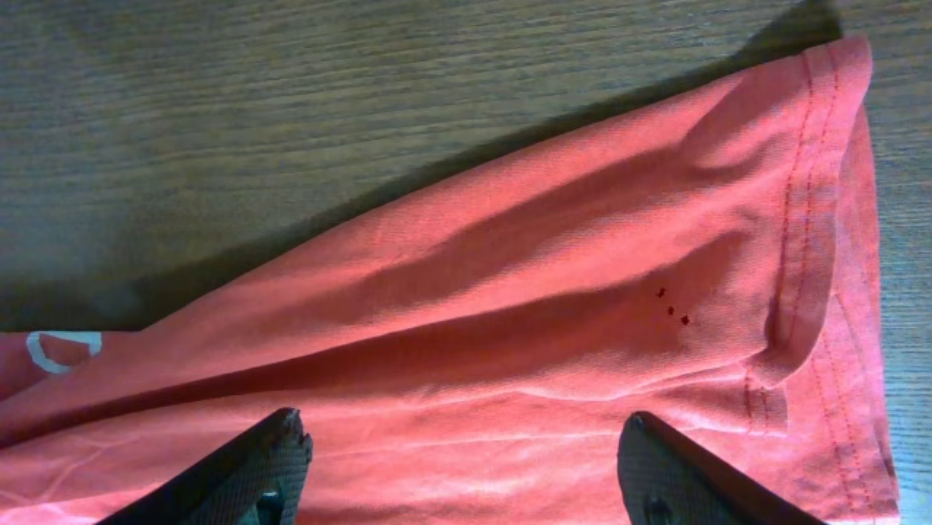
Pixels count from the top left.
Q1. Along the approach direction, how far is the fabric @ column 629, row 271 past the fingertips? (in millimetres) Answer in JSON.
A1. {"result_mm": 94}

Q2. Checking alignment with the fabric: does the arm go left or right? Answer in JSON.
A2. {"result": "right"}

